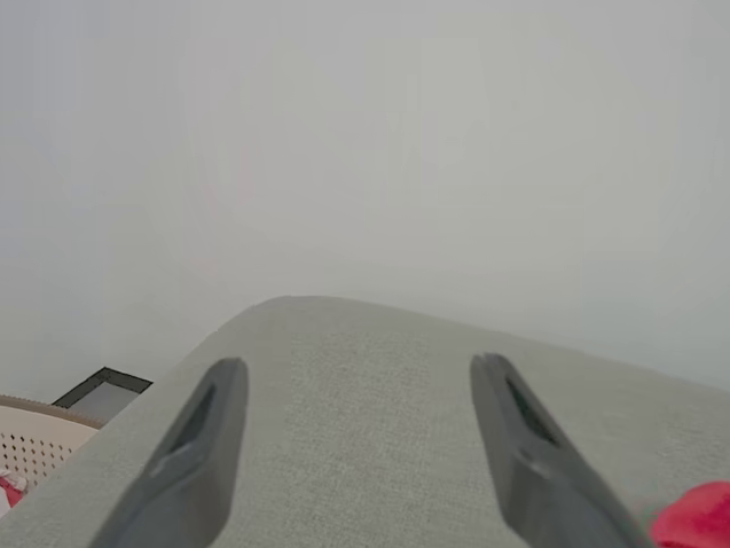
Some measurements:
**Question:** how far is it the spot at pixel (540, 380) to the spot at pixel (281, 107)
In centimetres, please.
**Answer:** 42 cm

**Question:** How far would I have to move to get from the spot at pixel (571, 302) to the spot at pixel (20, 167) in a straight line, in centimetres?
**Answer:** 70 cm

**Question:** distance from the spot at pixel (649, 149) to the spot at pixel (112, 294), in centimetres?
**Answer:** 75 cm

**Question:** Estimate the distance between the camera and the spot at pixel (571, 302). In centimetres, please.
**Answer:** 66 cm

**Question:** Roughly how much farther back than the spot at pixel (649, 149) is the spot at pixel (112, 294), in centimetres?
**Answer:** 28 cm

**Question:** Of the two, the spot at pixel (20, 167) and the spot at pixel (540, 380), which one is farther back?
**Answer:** the spot at pixel (20, 167)

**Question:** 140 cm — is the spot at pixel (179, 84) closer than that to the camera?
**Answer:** yes

